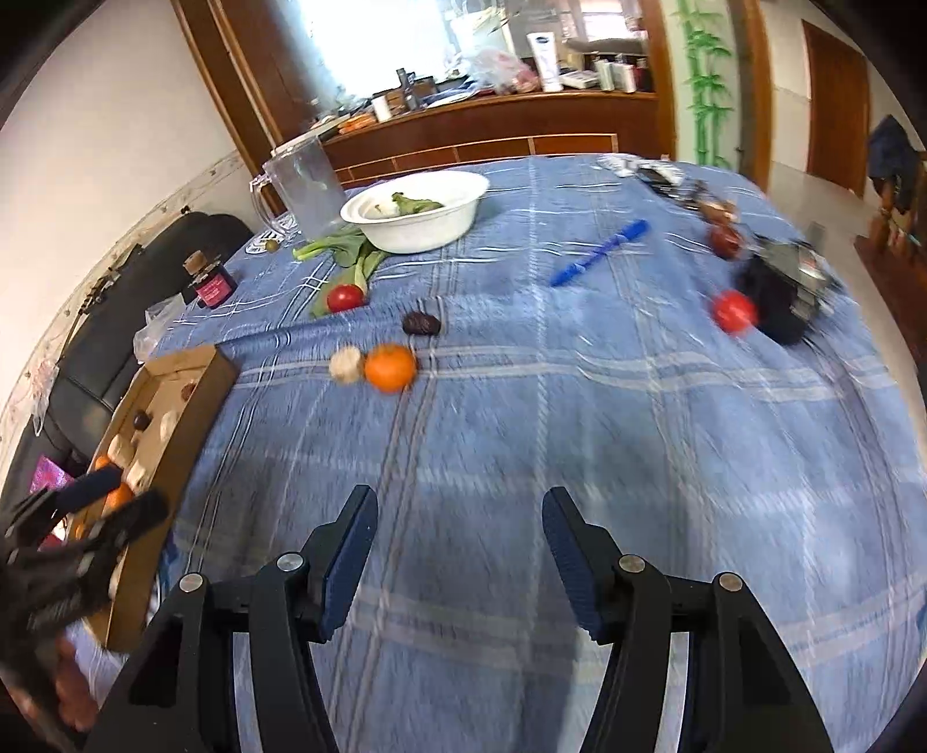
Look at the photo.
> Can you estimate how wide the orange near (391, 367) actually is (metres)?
0.034 m wide.
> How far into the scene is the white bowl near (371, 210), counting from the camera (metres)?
About 0.345 m.
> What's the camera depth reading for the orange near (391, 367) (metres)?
It's about 0.218 m away.
